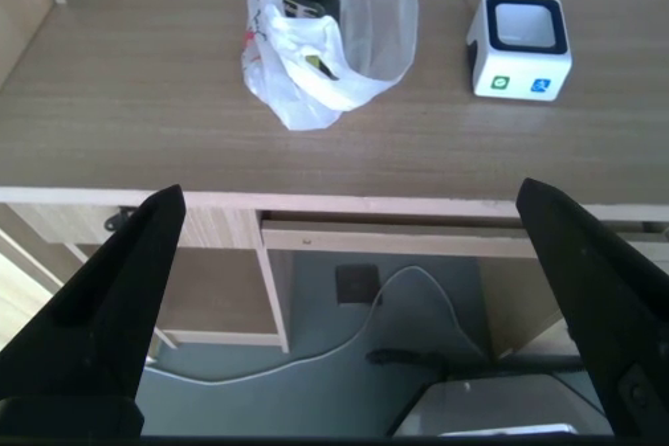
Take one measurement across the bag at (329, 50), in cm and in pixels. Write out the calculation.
Actual span ≈ 19.7 cm
Endpoints: (244, 50), (415, 50)
Apparent span = 415 - 244 = 171 px
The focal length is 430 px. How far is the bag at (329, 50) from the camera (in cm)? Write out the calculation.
Depth = focal length × actual span / apparent span = 430 × 19.7 / 171 = 49.5 cm
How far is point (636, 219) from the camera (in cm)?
44.7
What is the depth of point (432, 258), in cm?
115.5
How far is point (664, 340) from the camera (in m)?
0.075
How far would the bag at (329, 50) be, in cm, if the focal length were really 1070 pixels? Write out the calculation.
Depth = focal length × actual span / apparent span = 1070 × 19.7 / 171 = 123.3 cm
